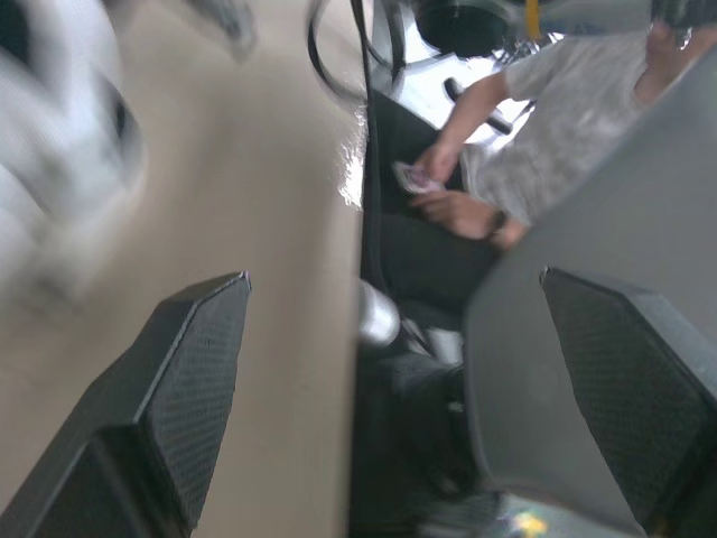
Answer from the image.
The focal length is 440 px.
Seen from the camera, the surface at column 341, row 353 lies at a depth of 8.0 in.
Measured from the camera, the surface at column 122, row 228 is 6.7 in away.
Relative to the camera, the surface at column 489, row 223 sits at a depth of 34.5 in.
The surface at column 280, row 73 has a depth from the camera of 11.8 in.
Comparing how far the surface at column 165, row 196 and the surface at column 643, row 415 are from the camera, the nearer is the surface at column 643, row 415.
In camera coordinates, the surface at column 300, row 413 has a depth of 6.8 in.
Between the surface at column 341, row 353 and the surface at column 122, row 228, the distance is 4.1 in.
